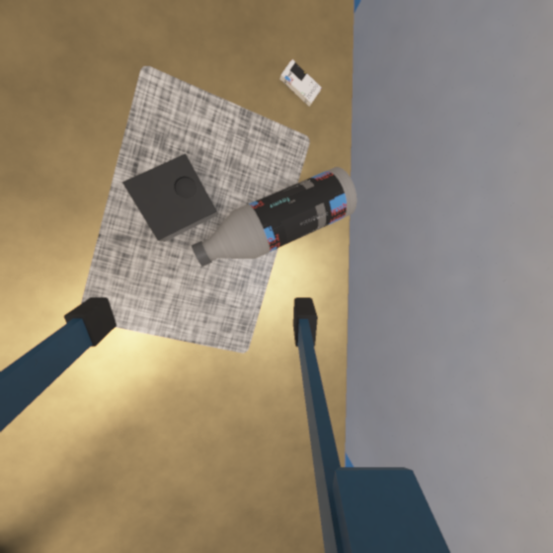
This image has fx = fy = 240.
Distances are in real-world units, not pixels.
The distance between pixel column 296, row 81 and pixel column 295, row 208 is 188 mm.
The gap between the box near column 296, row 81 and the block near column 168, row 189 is 170 mm.
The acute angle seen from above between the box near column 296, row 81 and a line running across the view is 35°.
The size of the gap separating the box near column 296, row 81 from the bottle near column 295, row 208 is 98 mm.
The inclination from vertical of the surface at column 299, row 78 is 90°.
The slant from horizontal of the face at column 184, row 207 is 0°.
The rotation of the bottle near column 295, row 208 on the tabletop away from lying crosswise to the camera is 24°.
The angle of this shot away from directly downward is 13°.
